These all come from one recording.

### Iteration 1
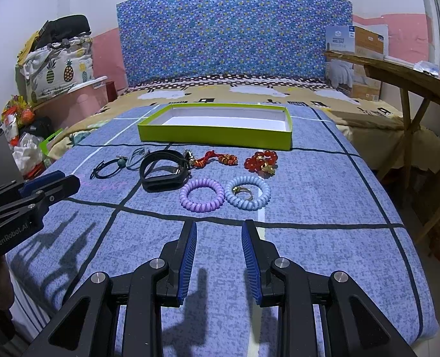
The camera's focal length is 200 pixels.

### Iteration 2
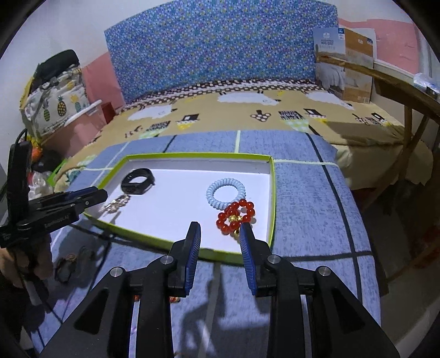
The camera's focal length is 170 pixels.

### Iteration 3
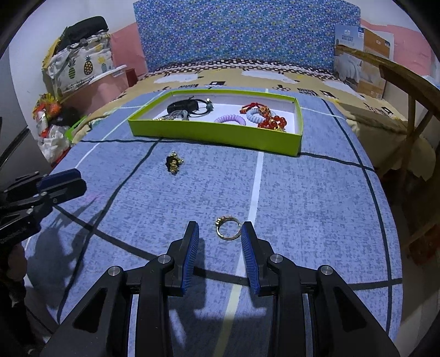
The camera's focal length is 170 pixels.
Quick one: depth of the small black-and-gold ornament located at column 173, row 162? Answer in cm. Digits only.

20

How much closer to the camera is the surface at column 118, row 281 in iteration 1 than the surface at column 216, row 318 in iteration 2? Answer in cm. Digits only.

5

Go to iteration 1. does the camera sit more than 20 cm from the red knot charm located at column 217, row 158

Yep.

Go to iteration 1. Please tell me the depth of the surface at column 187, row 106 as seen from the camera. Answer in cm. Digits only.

45

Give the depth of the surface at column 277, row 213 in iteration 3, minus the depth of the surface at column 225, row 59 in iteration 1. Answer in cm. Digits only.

-118

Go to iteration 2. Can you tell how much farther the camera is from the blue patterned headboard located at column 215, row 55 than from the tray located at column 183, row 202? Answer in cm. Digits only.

77

